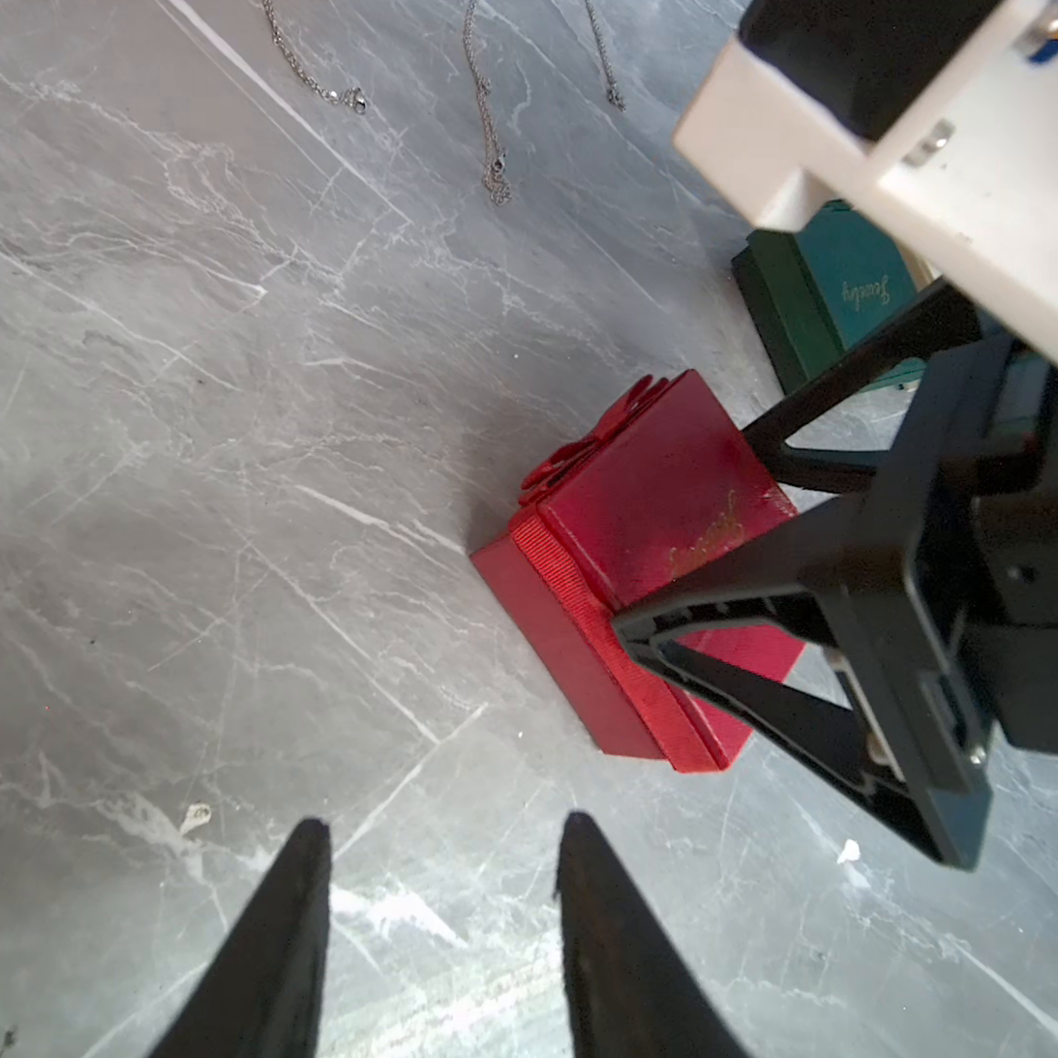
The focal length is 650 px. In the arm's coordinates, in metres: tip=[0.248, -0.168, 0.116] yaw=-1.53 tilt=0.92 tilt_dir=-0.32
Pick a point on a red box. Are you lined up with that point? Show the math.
Red box: at (653, 494)
Where the gripper would land if it went straight down: (294, 800)
Error right in the picture ≈ 0.088 m
Error up in the picture ≈ 0.080 m
Picture right, in the arm's axes = (cos(yaw), sin(yaw)) = (cos(-1.53), sin(-1.53)) = (0.041, -0.999)
Picture up, in the arm's axes = (-sin(yaw), cos(yaw)) = (0.999, 0.041)
Move = error right × picture right + error up × picture up = 0.088 × (0.041, -0.999) + 0.080 × (0.999, 0.041) = (0.084, -0.085) m
Target = tip + move = (0.248, -0.168) + (0.084, -0.085) = (0.332, -0.253) m
Length of the move = √(0.084² + (-0.085)²) = 0.120 m
Lined up (within 0.02 m)? 0.120 ≥ 0.02, so no
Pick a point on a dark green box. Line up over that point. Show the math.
Dark green box: at (814, 304)
Where the gripper would land if it went straight down: (294, 800)
Error right in the picture ≈ 0.214 m
Error up in the picture ≈ 0.192 m
Picture right, in the arm's axes = (cos(yaw), sin(yaw)) = (cos(-1.53), sin(-1.53)) = (0.041, -0.999)
Picture up, in the arm's axes = (-sin(yaw), cos(yaw)) = (0.999, 0.041)
Move = error right × picture right + error up × picture up = 0.214 × (0.041, -0.999) + 0.192 × (0.999, 0.041) = (0.201, -0.206) m
Target = tip + move = (0.248, -0.168) + (0.201, -0.206) = (0.449, -0.374) m
Length of the move = √(0.201² + (-0.206)²) = 0.288 m
Lined up before moving (within 0.02 m)? 0.288 ≥ 0.02, so no
